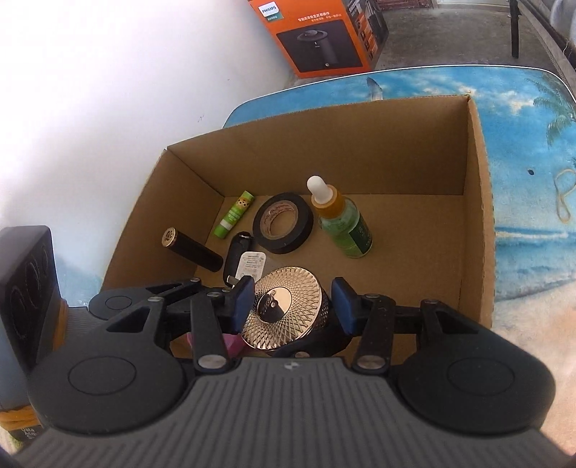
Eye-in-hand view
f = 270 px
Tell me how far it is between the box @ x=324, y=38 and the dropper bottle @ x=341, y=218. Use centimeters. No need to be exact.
116 cm
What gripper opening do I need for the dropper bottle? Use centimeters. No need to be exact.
3 cm
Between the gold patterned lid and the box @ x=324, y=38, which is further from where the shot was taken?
the box
